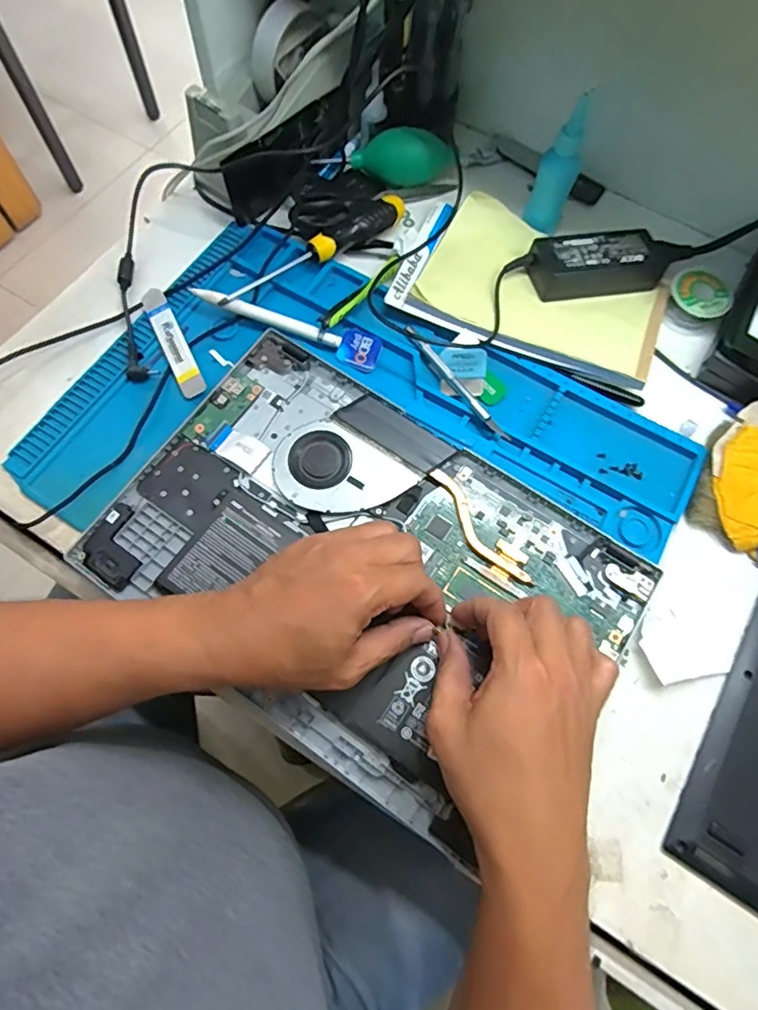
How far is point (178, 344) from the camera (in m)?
0.467
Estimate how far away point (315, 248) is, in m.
0.482
